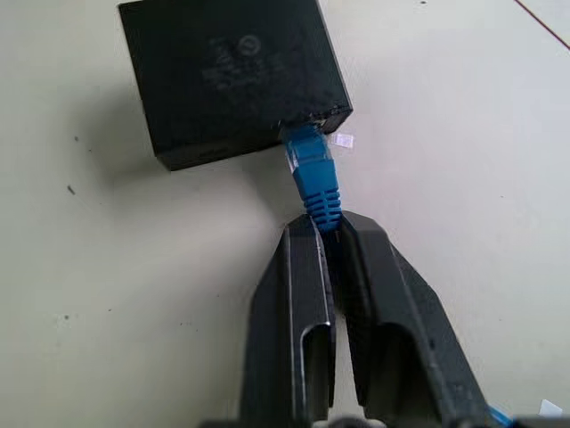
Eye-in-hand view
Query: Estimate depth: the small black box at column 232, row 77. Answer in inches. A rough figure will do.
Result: 3 in
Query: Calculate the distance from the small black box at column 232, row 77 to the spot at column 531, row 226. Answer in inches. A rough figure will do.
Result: 4 in
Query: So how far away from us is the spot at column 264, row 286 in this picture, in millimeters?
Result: 69 mm
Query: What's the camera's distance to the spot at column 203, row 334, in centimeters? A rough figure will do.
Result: 9 cm
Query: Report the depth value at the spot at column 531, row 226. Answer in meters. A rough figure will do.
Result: 0.11 m
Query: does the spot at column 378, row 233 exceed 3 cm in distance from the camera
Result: yes
